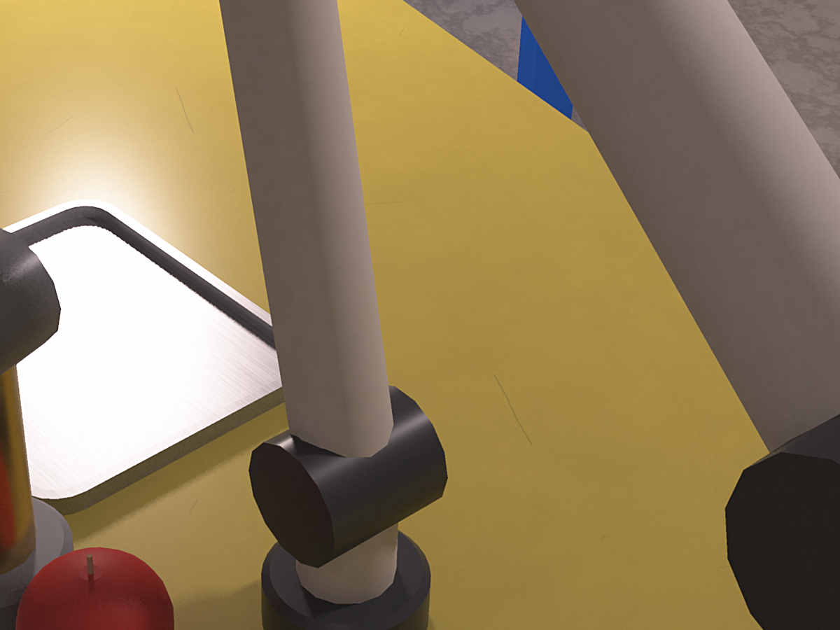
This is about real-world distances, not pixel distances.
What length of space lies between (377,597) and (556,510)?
0.463ft

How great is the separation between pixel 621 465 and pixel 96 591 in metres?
0.309

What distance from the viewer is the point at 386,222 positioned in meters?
1.161

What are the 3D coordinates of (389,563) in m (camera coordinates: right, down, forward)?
(-0.014, 0.114, 0.840)

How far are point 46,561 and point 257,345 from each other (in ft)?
0.758

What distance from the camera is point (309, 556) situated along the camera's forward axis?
810mm

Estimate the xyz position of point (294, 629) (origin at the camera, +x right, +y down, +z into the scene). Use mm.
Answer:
(-57, 144, 835)

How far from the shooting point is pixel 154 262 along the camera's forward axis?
1110 millimetres

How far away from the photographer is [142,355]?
1.035m

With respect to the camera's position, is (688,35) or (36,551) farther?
(36,551)

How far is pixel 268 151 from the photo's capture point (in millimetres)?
731

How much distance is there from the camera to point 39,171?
1.193m

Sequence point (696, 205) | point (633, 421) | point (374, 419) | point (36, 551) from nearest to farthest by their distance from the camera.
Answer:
point (696, 205) < point (374, 419) < point (36, 551) < point (633, 421)

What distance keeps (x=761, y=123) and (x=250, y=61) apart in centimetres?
32.7

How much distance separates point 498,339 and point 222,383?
0.165 meters

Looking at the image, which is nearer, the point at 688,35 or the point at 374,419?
the point at 688,35

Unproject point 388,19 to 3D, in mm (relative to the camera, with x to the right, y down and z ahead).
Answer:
(-24, -224, 1386)

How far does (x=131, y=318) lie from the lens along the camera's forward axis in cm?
106.3

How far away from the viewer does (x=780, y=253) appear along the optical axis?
41.3cm

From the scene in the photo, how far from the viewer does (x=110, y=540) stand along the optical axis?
91.8 centimetres

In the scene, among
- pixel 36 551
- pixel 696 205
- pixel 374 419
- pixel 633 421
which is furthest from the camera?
pixel 633 421

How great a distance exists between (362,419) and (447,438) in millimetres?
209

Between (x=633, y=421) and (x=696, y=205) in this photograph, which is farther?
(x=633, y=421)
